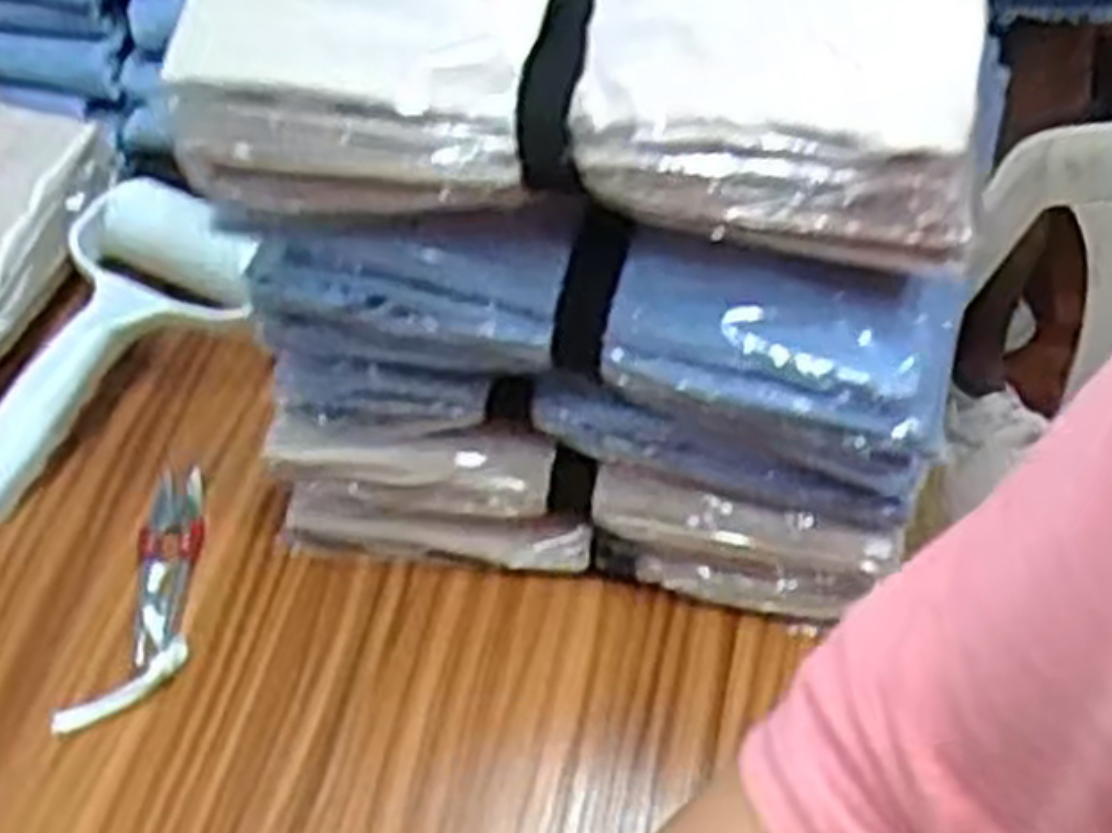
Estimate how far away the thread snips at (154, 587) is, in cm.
58.3
